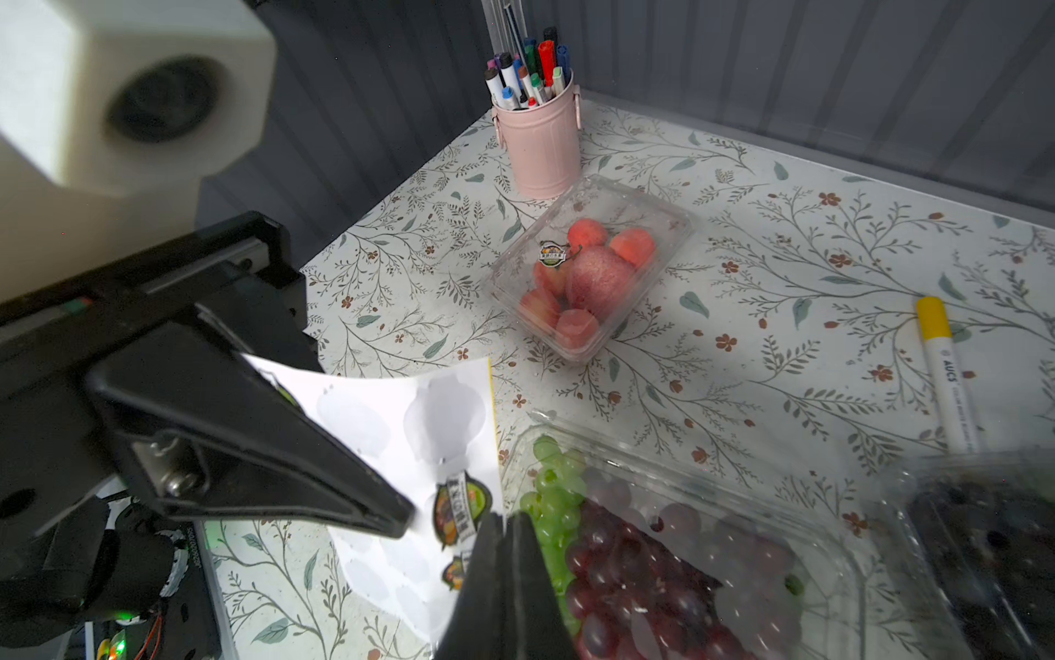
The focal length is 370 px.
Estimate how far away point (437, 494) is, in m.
0.094
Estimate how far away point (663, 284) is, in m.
0.383
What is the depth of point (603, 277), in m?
0.315
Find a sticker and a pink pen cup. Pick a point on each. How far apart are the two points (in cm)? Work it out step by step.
Sticker: at (463, 496), depth ≈ 9.6 cm
Pink pen cup: at (540, 131), depth ≈ 42.0 cm
Difference in the image plane ≈ 25.0 cm
Depth difference = 42.0 - 9.6 = 32.4 cm
Straight-line distance = √(difference in the image plane² + depth difference²) = √(25.0² + 32.4²) = 40.9 cm
